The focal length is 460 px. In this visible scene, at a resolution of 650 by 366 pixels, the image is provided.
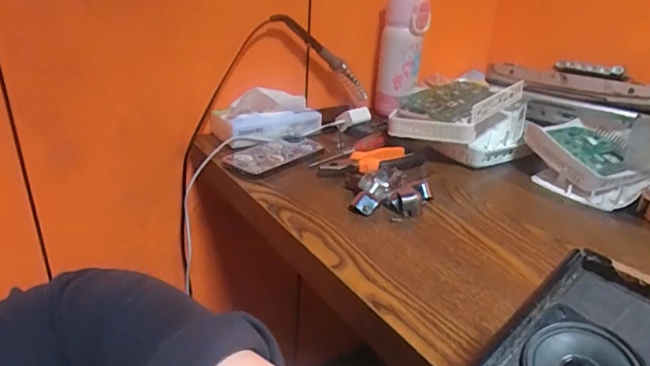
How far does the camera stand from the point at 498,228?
490 millimetres

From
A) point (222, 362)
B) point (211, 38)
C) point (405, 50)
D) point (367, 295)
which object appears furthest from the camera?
point (405, 50)

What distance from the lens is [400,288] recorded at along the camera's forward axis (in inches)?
15.83

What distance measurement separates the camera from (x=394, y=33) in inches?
26.84

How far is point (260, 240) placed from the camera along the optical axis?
87.1 centimetres

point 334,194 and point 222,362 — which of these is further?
point 334,194

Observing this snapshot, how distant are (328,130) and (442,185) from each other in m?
0.215

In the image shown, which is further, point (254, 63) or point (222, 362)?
point (254, 63)

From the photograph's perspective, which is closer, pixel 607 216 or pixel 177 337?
pixel 177 337

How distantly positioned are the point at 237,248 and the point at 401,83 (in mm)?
442

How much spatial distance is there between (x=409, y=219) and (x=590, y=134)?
328 millimetres

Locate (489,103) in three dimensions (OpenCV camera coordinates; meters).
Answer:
(0.209, -0.101, 0.584)

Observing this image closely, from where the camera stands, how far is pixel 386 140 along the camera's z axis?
0.636 metres

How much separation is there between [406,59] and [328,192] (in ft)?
0.877

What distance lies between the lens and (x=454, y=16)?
2.905 feet

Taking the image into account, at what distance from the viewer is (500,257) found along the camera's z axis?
17.41 inches

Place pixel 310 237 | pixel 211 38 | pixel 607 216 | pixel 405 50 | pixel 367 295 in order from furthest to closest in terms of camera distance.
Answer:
pixel 405 50
pixel 211 38
pixel 607 216
pixel 310 237
pixel 367 295

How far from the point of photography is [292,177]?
60.0 centimetres

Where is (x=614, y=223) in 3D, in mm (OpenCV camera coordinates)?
(328, 46, 520)

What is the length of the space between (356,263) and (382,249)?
39 millimetres

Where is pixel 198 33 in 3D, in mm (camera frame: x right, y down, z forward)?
(-165, -195, 597)

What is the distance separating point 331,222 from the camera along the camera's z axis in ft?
1.676

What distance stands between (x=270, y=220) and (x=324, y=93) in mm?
247
